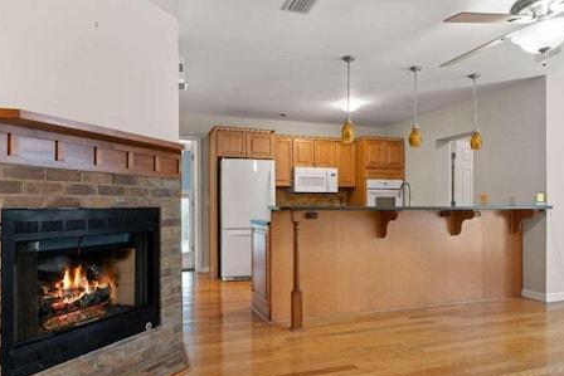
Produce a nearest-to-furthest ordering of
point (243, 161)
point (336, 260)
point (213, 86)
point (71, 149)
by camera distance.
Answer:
point (71, 149) → point (336, 260) → point (213, 86) → point (243, 161)

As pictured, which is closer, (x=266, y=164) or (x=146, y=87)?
(x=146, y=87)

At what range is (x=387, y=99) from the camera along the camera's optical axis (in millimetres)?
5283

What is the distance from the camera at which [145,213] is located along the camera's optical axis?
2.56 metres

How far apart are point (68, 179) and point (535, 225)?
4548mm

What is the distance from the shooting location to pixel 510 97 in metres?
4.69

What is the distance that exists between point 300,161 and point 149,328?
4122 millimetres

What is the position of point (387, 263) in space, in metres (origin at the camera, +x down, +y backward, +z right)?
(0.76, -3.96, 1.06)

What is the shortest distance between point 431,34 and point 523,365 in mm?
2510

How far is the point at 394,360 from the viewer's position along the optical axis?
2.65m

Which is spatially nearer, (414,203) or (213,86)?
(213,86)

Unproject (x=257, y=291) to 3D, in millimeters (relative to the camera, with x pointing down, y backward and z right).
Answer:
(1033, -3935, -243)

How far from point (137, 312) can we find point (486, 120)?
181 inches

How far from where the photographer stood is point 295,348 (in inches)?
114

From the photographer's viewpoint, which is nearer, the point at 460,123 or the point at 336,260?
the point at 336,260

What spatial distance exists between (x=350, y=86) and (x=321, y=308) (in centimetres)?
255

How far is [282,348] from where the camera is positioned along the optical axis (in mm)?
2892

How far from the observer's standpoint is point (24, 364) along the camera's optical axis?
189cm

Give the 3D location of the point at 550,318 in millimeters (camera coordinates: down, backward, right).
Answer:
(1208, -3572, 2477)

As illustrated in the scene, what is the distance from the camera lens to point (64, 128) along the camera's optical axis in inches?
77.2

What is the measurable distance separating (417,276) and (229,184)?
9.24 ft

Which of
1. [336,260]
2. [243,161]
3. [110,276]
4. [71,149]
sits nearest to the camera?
[71,149]

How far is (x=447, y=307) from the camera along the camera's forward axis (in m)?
4.02
